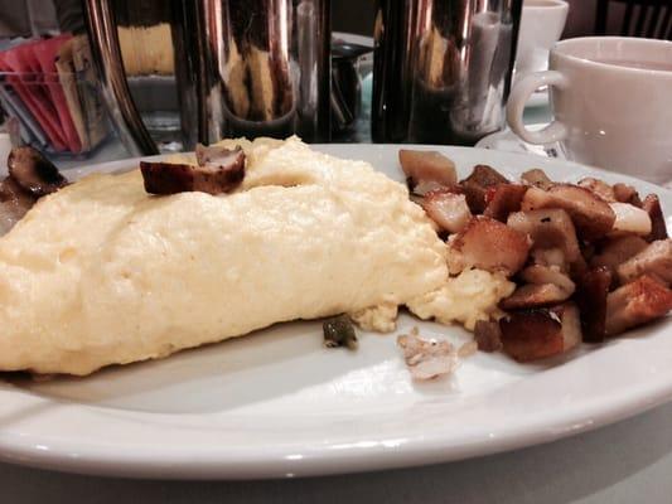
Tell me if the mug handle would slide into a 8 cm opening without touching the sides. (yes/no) Yes.
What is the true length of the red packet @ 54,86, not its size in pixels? 6.3 cm.
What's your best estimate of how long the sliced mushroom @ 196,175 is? 3.9 cm.
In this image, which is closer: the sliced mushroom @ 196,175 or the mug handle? The sliced mushroom.
